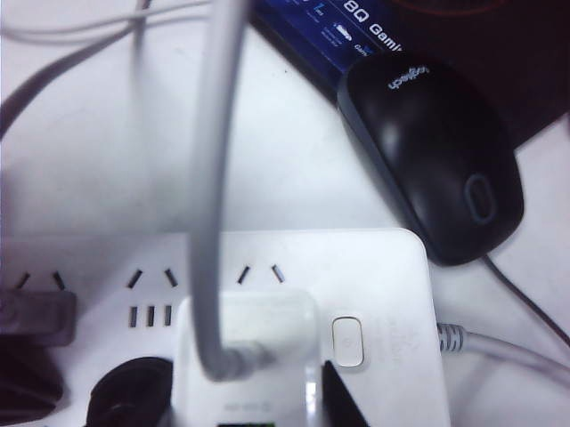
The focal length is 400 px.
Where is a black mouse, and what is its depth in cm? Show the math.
Pixel: (438, 144)
Edge pixels: (379, 54), (499, 244)
Span in pixels = sqrt((499 - 379)^2 + (244 - 54)^2) = 225 px
Real span: about 10.9 cm
Depth = focal length * real span / span in pixels = 400 * 10.9 / 225 = 19.4 cm
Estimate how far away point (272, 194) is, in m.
0.215
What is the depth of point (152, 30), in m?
0.240
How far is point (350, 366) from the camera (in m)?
0.152
